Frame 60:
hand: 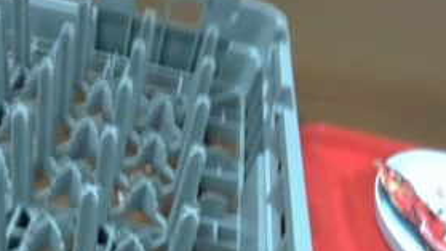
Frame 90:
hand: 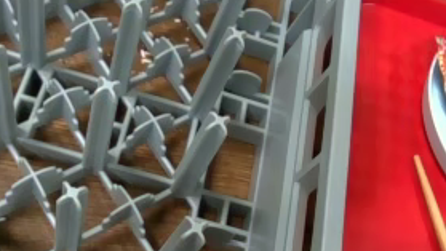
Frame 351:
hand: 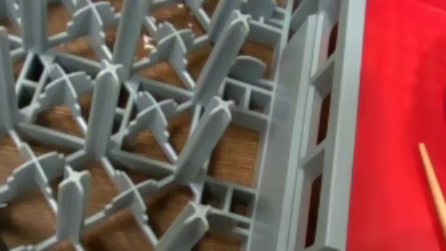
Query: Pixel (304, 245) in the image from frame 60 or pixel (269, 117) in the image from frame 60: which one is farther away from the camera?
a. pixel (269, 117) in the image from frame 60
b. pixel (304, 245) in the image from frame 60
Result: a
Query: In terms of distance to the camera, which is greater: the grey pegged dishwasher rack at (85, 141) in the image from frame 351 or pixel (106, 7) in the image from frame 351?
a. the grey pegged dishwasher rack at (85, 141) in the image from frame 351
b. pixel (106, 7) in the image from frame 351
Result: b
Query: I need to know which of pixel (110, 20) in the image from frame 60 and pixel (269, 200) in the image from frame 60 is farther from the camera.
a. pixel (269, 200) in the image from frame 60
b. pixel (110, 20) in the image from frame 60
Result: b
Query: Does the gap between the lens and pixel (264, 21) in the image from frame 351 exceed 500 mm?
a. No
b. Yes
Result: a
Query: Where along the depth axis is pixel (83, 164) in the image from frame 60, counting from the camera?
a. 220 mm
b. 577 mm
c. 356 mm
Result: c
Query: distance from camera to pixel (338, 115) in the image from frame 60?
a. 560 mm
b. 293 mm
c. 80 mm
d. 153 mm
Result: a
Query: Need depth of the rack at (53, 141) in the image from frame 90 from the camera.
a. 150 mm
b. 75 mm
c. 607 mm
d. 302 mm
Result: d
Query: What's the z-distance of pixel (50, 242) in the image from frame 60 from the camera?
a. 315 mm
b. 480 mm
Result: a
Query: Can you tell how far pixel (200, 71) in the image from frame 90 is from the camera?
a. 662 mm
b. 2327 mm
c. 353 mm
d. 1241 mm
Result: c
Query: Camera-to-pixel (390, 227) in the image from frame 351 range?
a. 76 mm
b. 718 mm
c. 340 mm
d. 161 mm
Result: c
